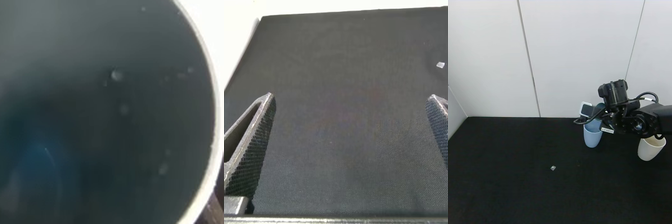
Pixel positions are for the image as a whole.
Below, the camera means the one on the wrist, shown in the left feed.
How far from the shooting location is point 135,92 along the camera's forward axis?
11.0 centimetres

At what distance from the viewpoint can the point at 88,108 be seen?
12.6cm

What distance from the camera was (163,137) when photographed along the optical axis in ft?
0.336

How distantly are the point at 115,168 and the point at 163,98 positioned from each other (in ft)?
0.093

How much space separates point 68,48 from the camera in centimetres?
11.4

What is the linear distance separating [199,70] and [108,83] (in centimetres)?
3.1

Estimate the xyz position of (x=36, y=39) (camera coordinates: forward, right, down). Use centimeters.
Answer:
(11.3, -2.0, -2.0)

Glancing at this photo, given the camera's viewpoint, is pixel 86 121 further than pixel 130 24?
Yes

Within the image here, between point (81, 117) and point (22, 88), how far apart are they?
0.066 feet

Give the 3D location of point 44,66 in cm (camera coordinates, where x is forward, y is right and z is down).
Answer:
(12.1, -1.9, -1.3)

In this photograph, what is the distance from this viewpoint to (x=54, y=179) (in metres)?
0.139

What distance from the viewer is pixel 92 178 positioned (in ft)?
0.430

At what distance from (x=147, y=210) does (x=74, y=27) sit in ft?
0.156

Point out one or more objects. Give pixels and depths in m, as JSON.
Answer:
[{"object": "mint-green cup", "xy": [40, 100], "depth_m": 0.132}]

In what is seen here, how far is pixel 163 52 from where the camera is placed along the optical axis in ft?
0.323

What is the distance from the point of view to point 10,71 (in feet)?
0.400
